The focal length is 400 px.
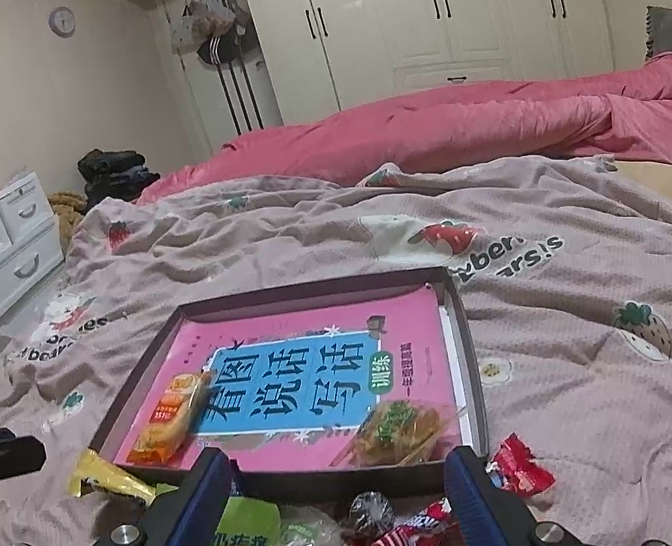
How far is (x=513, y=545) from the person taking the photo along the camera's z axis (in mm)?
61

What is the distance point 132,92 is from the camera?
250.8cm

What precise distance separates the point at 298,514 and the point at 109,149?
8.877ft

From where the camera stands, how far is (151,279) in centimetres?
55.6

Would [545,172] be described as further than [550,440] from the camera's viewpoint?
Yes

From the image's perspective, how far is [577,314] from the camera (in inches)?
11.97

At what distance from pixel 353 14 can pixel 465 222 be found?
7.781 ft

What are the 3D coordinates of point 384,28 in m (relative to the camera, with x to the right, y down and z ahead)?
(0.301, -1.616, 2.245)

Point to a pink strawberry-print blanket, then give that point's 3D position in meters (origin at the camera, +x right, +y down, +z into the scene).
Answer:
(637, 415), at (0.202, 0.084, 0.198)

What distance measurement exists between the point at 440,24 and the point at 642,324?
2578 millimetres

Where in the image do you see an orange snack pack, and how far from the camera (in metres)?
[172,415], 0.284 metres

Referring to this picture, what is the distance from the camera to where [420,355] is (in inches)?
12.54

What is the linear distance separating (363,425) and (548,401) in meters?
0.13

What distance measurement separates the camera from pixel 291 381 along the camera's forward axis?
324mm

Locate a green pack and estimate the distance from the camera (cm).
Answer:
[240, 535], 18.1 cm

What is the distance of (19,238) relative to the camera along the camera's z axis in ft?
3.99

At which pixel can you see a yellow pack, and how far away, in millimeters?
(110, 476), 217 millimeters

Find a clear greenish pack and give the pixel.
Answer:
(401,425)

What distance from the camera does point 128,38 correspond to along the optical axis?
2424 millimetres

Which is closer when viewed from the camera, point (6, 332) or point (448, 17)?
point (6, 332)

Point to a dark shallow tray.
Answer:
(465, 349)

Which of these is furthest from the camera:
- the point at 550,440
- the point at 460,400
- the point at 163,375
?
the point at 163,375

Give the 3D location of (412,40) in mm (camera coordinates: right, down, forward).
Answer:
(475, -1544, 2263)
